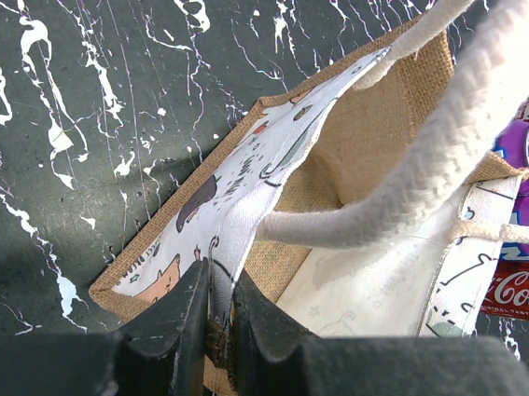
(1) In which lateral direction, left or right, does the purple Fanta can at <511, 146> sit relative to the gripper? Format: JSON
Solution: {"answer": "right"}
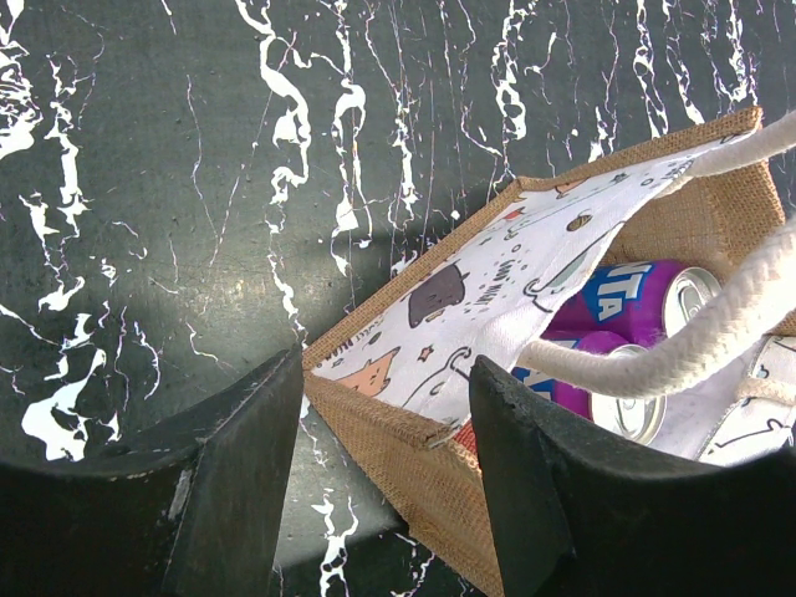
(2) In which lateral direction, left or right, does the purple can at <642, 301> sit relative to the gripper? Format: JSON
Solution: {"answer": "right"}
